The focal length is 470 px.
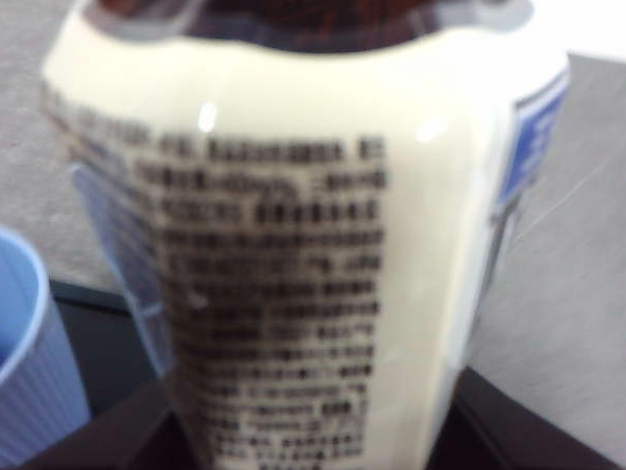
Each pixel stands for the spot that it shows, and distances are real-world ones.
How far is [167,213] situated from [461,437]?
62 mm

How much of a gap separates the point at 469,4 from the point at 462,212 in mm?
133

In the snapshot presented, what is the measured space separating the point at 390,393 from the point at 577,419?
25.5 cm

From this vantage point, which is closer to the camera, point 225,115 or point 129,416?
point 225,115

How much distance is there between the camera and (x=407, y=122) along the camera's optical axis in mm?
56

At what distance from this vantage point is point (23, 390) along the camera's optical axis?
15.1cm

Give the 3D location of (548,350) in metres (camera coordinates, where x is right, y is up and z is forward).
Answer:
(0.145, -0.071, 0.291)

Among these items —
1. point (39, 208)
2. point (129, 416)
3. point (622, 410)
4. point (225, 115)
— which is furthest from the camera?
point (39, 208)

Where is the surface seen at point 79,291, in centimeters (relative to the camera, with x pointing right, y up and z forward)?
(-14.0, -3.4, 28.5)

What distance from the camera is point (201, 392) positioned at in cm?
6.9

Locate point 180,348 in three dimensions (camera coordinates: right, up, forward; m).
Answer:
(-0.019, -0.016, 0.067)

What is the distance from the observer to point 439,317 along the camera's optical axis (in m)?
0.065

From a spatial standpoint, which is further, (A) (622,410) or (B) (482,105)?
(A) (622,410)

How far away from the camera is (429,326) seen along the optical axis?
6.5 centimetres

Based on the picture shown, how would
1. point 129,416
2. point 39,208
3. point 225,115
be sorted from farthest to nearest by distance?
1. point 39,208
2. point 129,416
3. point 225,115

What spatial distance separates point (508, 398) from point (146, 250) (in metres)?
0.067

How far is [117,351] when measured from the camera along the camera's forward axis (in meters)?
0.261

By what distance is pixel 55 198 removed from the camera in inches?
12.99

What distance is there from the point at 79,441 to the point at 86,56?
5.7 centimetres

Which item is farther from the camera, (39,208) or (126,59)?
(39,208)

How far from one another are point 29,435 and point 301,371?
15.5 cm

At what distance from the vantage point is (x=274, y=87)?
57 millimetres

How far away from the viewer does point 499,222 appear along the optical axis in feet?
0.630
